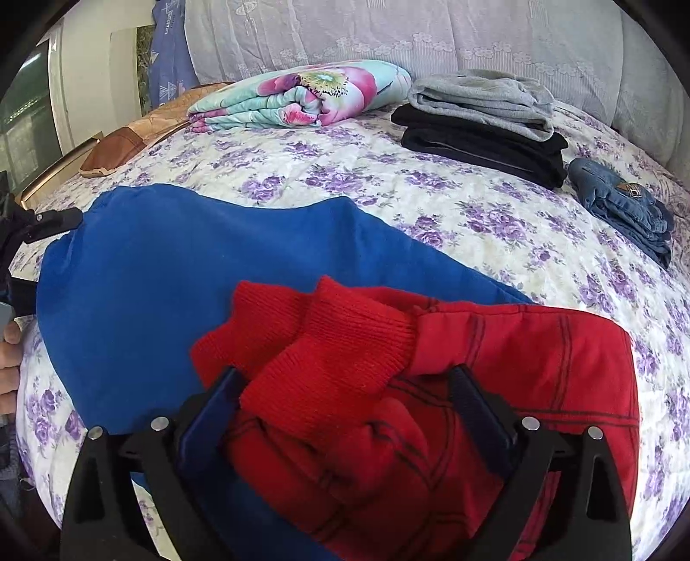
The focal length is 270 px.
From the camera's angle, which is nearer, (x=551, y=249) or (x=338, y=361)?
(x=338, y=361)

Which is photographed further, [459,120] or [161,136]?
[161,136]

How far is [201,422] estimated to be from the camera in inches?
2.78

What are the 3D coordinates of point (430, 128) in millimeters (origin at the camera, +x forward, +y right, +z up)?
(312, 119, 237)

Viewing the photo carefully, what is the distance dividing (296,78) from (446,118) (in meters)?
0.255

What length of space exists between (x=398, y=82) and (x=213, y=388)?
0.718 meters

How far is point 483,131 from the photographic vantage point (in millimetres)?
286

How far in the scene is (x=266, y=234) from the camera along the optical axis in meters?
0.169

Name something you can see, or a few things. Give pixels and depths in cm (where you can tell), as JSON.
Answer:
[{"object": "red ribbed cuffs", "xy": [327, 350], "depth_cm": 10.0}, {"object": "brown pillow", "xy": [125, 143]}, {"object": "red leg", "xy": [538, 358], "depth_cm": 9.7}, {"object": "folded floral quilt", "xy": [301, 95], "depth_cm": 34.5}, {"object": "lace-covered headboard", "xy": [388, 34]}, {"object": "blue leg", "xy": [172, 276], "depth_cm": 13.4}]

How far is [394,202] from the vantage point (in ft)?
0.742

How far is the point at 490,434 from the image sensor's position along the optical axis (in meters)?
0.070

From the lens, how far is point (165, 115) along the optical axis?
478mm

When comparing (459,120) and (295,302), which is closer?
(295,302)

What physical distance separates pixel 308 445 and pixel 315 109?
462 mm

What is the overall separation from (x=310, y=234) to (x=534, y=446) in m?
0.162

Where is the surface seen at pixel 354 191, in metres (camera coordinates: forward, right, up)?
(0.238, 0.007, 0.097)

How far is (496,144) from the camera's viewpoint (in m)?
0.287

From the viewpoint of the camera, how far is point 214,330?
11.5 centimetres
